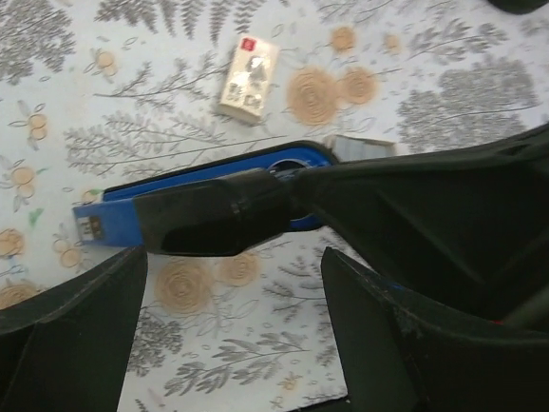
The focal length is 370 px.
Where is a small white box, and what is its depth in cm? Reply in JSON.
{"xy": [255, 61], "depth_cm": 25.6}
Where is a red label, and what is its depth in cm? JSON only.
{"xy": [248, 43], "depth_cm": 25.6}
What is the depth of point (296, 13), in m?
0.284
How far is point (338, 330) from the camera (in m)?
0.127
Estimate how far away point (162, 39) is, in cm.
26.0
